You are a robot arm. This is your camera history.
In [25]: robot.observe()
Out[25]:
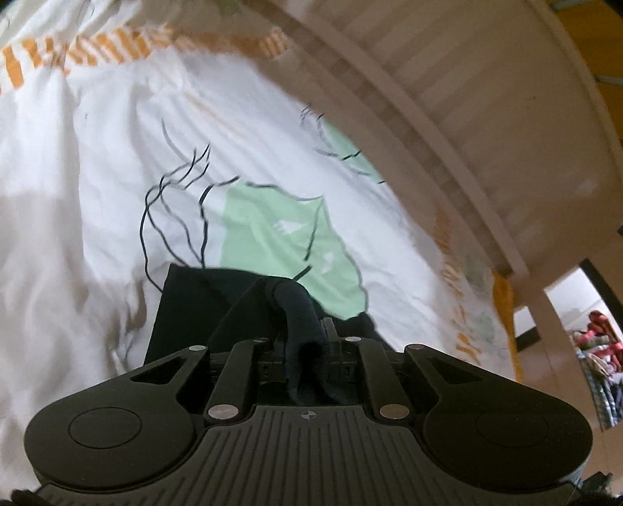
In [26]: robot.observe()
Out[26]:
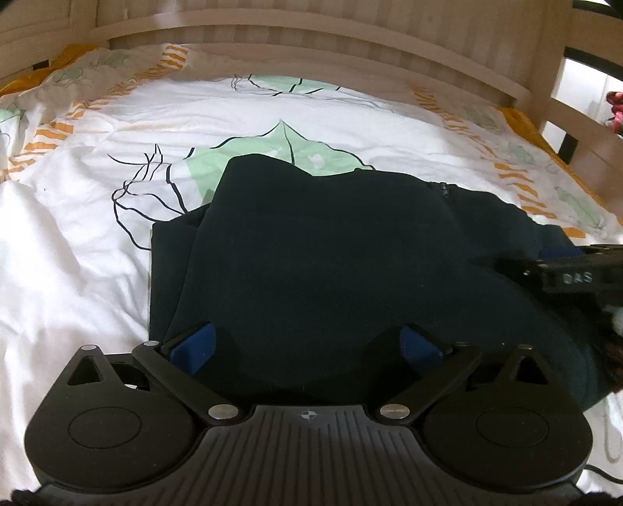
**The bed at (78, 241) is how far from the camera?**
Roughly 16.9 cm

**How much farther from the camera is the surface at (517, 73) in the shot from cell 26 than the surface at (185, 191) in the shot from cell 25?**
55.0 cm

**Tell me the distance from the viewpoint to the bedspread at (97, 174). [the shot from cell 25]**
Roughly 17.5 cm

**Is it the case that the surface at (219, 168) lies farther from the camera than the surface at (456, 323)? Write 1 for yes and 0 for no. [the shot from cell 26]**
1

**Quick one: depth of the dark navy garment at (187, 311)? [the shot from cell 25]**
Roughly 17.7 cm

